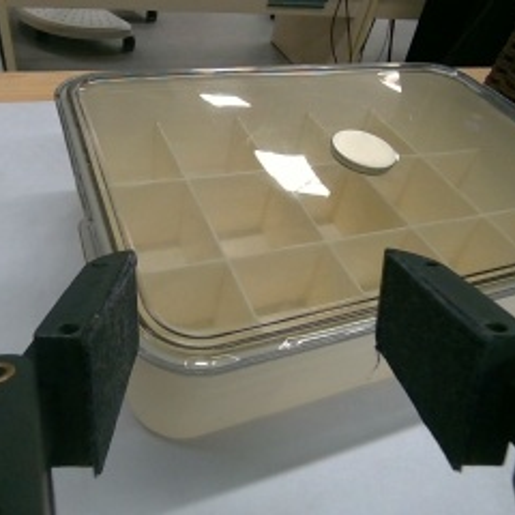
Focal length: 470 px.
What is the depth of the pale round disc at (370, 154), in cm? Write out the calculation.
Real span ≈ 3.3 cm
Edge pixels: (331, 142), (392, 162)
Span in pixels = √((392 - 331)² + (162 - 142)²) = 64 px
Distance = focal length × real span / span in pixels = 470 × 3.3 / 64 = 24.2 cm
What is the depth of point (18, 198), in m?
0.30
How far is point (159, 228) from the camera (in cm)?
27.7
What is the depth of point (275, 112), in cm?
33.2
